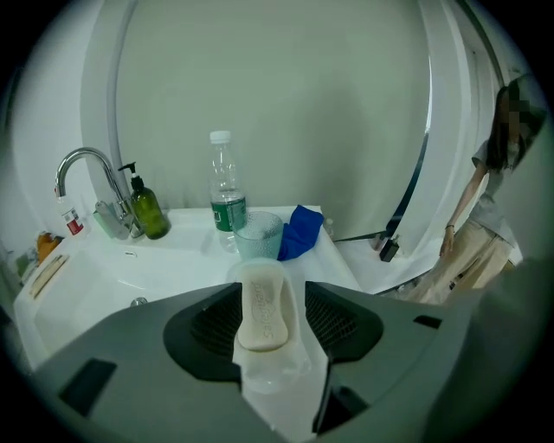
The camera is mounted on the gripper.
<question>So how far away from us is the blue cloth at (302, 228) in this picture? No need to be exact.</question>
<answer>0.30 meters.</answer>
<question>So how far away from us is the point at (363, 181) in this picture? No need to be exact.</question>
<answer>0.56 meters.</answer>
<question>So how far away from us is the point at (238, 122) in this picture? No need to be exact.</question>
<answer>0.37 meters.</answer>
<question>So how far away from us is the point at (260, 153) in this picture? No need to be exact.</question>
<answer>0.44 meters.</answer>
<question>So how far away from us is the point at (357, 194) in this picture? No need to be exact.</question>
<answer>0.59 meters.</answer>
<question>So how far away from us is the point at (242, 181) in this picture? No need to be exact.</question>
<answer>0.48 meters.</answer>
